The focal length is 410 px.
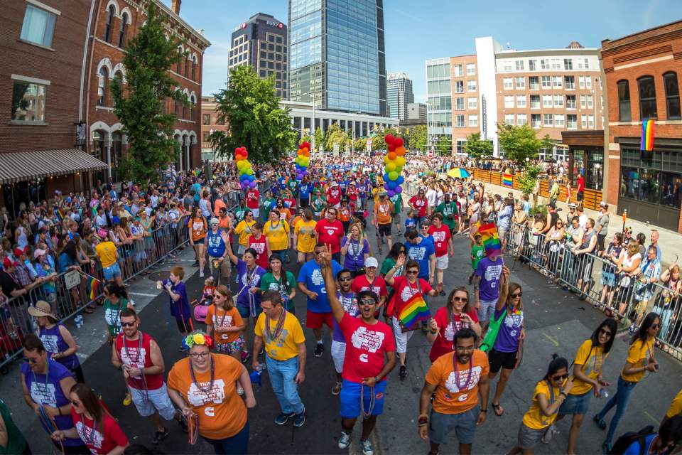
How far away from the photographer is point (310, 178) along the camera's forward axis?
25.0m

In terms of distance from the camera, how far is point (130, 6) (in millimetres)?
25391

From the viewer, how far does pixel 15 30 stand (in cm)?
1717

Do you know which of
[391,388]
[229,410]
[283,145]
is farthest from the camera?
[283,145]

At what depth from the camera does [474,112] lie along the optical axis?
72.4 metres

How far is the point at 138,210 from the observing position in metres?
14.2

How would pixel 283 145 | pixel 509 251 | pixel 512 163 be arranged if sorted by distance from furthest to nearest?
pixel 512 163, pixel 283 145, pixel 509 251

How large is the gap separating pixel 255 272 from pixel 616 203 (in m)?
23.3

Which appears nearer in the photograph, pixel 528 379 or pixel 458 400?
pixel 458 400

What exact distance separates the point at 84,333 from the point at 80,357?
1083 mm

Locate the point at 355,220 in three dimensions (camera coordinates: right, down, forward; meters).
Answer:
(0.30, -0.15, 8.39)

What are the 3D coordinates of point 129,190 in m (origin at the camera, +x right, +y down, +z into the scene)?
(-10.47, -1.81, 20.31)

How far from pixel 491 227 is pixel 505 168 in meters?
34.2

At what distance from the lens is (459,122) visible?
74.3 meters

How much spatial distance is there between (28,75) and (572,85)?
232 feet

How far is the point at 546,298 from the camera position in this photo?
973 cm

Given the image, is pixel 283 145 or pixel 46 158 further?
pixel 283 145

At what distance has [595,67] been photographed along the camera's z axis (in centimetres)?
6494

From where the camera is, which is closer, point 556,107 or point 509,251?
point 509,251

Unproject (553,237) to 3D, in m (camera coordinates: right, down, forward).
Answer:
(5.57, 0.27, 10.73)

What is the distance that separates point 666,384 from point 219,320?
22.1 feet

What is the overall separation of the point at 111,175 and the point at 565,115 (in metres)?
65.8

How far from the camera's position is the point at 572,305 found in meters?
9.24
